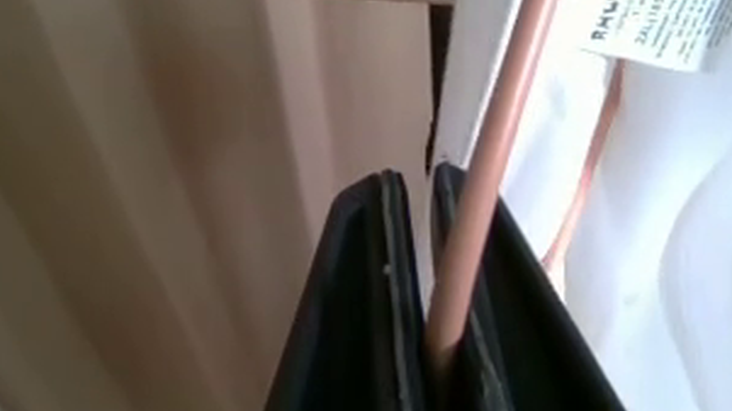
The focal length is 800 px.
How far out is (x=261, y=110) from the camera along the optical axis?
80.6 centimetres

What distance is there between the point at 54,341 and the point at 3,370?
0.055m

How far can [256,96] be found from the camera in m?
0.792

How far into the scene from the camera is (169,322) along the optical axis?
34.49 inches

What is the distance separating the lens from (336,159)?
917 mm

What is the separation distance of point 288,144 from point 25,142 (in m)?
0.281

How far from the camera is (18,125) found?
64.5cm

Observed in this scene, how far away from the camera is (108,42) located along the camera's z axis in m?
0.655

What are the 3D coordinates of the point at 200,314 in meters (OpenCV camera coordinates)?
(-0.191, 0.124, 0.901)

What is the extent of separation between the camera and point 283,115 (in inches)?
32.49

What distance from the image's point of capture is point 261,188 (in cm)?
86.2

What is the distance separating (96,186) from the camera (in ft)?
2.375

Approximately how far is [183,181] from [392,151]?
0.291 meters

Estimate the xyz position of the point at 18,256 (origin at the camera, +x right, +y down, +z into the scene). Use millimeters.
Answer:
(-315, 45, 706)

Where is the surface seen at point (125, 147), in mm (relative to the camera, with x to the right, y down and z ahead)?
(-220, -54, 720)
